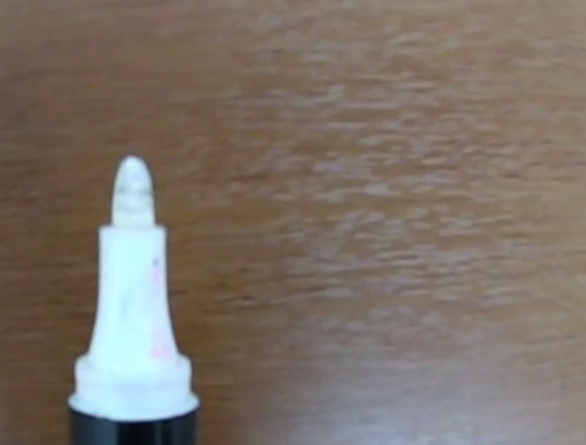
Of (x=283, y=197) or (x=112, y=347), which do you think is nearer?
(x=112, y=347)

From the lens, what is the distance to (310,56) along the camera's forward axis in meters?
0.104

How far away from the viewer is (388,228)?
0.348ft

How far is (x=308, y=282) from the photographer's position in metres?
0.104

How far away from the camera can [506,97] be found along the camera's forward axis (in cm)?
11.0

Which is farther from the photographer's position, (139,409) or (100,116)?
(100,116)

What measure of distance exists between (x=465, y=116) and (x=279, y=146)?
3.2 cm

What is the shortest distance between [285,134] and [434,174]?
25mm

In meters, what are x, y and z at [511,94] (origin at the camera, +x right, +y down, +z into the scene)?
(0.038, -0.022, 0.111)

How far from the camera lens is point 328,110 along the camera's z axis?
10.4 cm

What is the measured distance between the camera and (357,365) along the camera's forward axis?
10.5cm

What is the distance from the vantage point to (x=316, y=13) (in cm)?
10.4

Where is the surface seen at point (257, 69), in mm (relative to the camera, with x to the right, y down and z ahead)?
(-5, -23, 102)

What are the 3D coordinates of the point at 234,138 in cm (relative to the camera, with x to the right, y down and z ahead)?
(-0.8, -1.2, 10.1)

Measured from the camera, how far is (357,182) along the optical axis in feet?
0.345

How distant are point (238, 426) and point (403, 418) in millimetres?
27

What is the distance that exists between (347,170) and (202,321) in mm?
31

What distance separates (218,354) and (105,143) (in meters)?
0.035

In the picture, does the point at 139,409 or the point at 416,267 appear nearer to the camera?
the point at 139,409

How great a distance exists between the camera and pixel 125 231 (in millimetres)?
71

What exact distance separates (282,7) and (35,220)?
1.94 inches
